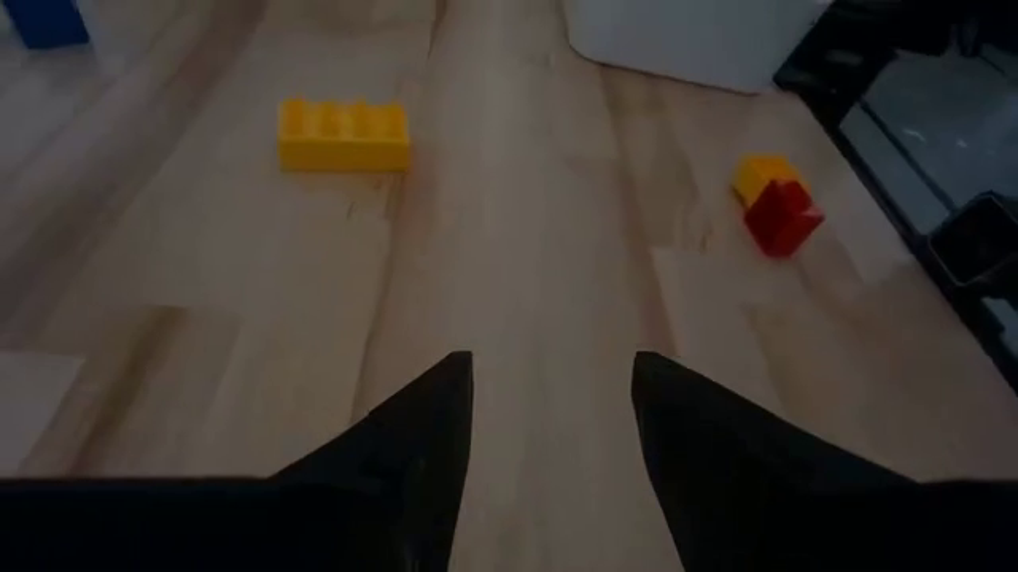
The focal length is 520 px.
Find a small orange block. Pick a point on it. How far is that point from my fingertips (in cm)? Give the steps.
Where the fingertips would meet: at (560, 380), depth ~ 11.0 cm
Small orange block: at (338, 135), depth ~ 25.7 cm
Ahead = object depth - fingertip depth = 25.7 - 11.0 = 14.7 cm
Right of the fingertips ~ -9.8 cm
Down from the fingertips ~ -9.7 cm
Distance = sqrt(ahead**2 + right**2 + down**2) = sqrt(14.7**2 + (-9.8)**2 + (-9.7)**2) = 20.2 cm
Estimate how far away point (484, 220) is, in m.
0.270
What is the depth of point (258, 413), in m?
0.181
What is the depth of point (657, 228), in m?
0.297
